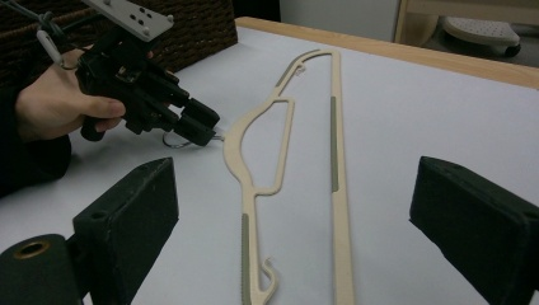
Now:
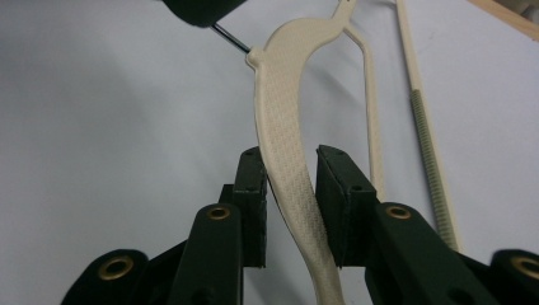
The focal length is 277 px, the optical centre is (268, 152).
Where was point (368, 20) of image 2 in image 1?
[266, 78]
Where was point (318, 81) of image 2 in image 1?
[238, 120]
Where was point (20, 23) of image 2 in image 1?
[73, 145]
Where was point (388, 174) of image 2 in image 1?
[279, 151]
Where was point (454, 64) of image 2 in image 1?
[319, 84]
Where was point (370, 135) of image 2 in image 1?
[269, 136]
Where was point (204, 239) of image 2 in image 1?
on the gripper
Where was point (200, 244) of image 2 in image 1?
on the gripper
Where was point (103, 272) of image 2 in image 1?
on the gripper
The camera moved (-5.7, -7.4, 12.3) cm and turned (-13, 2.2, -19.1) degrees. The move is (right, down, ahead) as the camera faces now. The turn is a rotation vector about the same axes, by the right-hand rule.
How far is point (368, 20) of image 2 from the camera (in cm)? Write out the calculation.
Same point in image 1: (266, 78)
Lens distortion: small
Without the rotation = (266, 78) rotated by (13, -2.2, 19.1) degrees = (292, 8)
Disparity in x = 292 - 368 = -76 px
Pixels from centre = 292 - 268 = 24 px
Depth = (focal length * move right - pixels from centre * move ahead) / disparity = (277 * (-5.7) - 24 * 12.3) / (-76) = (-1578.9 - 295.2) / (-76) = -1874.1 / (-76) = 24.7 cm
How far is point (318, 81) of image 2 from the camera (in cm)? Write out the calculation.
Same point in image 1: (238, 120)
Lens distortion: small
Without the rotation = (238, 120) rotated by (13, -2.2, 19.1) degrees = (249, 44)
Disparity in x = 249 - 318 = -69 px
Pixels from centre = 249 - 268 = -19 px
Depth = (focal length * move right - pixels from centre * move ahead) / disparity = (277 * (-5.7) - (-19) * 12.3) / (-69) = (-1578.9 - (-233.7)) / (-69) = -1345.2 / (-69) = 19.5 cm
